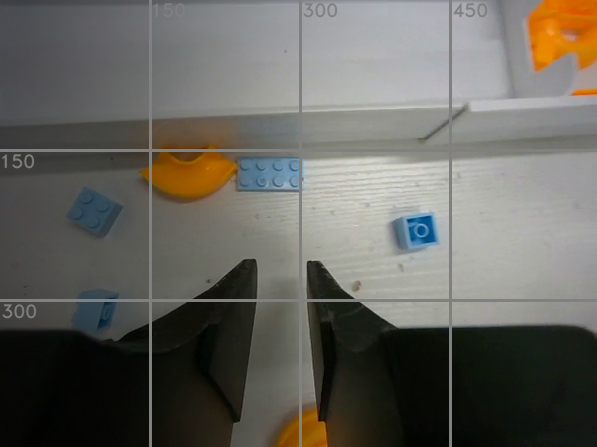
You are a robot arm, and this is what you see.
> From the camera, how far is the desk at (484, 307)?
Maybe 184 millimetres.
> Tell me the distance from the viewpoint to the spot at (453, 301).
That's 182 millimetres.
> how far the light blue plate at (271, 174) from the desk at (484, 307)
Just about 127 millimetres.
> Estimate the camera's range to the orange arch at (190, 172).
About 168 millimetres from the camera.
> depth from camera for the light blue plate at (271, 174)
Roughly 177 millimetres.
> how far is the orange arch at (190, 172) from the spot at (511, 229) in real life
About 165 millimetres.
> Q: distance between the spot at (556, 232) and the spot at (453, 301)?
approx 70 millimetres
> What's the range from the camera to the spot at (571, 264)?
Roughly 192 millimetres.
